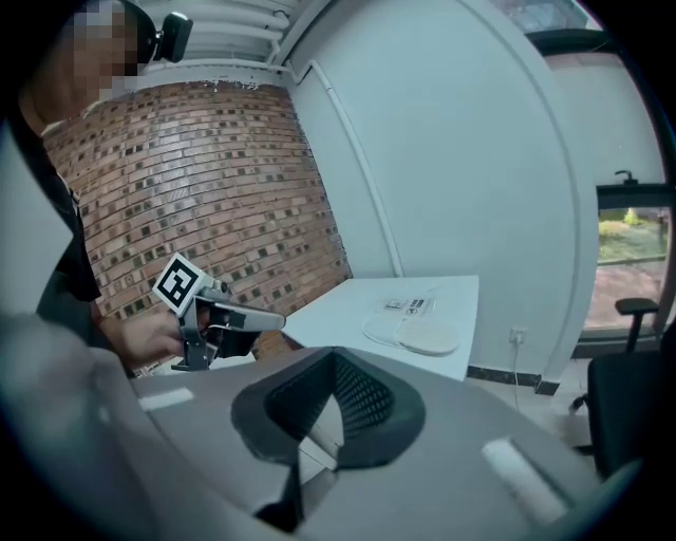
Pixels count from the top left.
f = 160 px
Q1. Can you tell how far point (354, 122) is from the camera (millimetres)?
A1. roughly 730mm

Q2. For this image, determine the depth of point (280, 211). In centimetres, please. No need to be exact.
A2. roughly 89cm

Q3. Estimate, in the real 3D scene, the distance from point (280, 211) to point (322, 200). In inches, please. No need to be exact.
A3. roughly 14in

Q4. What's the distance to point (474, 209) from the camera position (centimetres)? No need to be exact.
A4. roughly 52cm

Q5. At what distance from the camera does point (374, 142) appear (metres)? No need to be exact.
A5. roughly 0.71m

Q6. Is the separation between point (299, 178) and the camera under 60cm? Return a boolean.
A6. false

